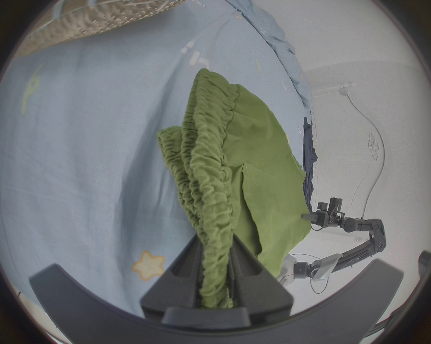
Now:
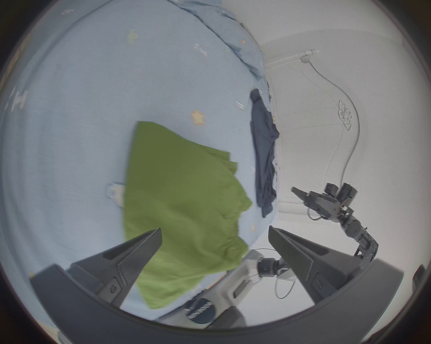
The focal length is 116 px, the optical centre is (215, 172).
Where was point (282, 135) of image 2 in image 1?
[319, 160]
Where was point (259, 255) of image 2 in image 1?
[294, 259]
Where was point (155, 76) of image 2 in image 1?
[273, 103]
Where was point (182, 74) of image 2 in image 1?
[280, 105]
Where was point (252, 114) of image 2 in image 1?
[304, 139]
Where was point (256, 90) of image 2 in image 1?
[305, 118]
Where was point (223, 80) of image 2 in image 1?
[293, 110]
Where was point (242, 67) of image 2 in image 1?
[298, 98]
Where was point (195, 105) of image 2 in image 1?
[286, 129]
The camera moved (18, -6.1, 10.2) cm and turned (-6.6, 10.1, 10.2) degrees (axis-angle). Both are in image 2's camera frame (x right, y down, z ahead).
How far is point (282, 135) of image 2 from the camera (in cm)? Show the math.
In image 1: (319, 160)
Lens distortion: too large to triangulate
Depth by eye ≈ 78.3 cm
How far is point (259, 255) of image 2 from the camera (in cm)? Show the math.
In image 1: (294, 259)
Lens distortion: too large to triangulate
Depth by eye ≈ 43.2 cm
